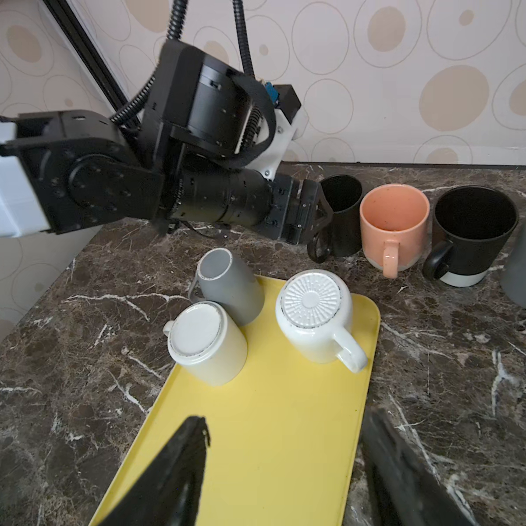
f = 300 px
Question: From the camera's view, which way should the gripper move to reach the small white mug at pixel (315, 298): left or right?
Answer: Right

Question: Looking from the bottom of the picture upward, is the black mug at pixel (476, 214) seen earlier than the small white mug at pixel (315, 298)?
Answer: No

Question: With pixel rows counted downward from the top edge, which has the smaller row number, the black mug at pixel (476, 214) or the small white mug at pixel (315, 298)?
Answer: The black mug

